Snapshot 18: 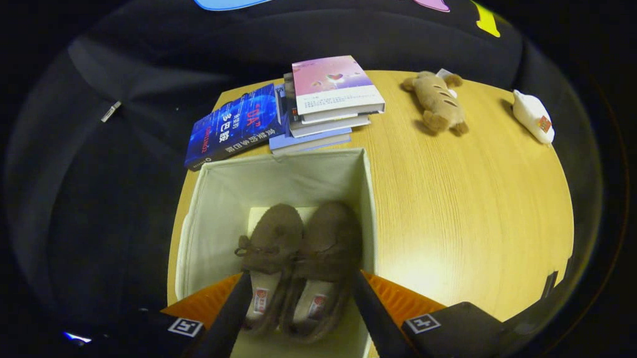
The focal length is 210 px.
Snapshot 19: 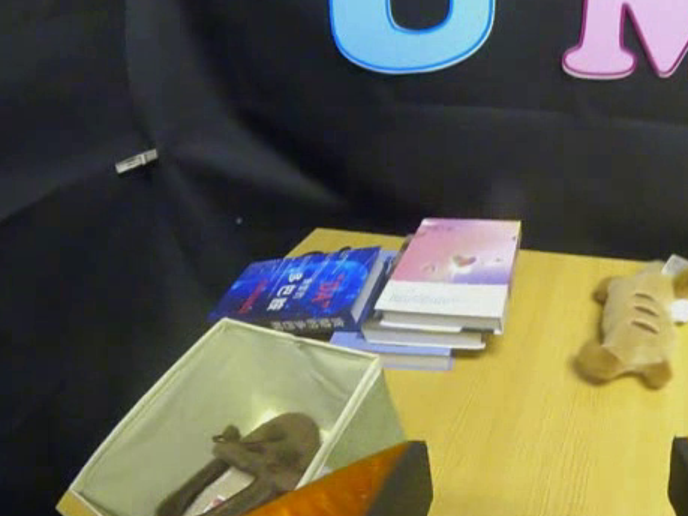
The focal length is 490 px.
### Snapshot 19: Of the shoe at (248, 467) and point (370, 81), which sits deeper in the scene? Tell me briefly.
point (370, 81)

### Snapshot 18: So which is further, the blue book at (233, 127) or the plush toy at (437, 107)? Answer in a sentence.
I'd go with the blue book.

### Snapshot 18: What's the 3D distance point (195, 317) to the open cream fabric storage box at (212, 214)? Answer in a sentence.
It comes to 7.7 in.

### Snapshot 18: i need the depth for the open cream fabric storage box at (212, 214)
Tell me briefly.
Maybe 9.5 in.

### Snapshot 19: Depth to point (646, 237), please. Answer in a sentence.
It's about 29.4 in away.

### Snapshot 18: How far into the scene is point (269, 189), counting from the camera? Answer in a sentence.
It's roughly 11.6 in from the lens.

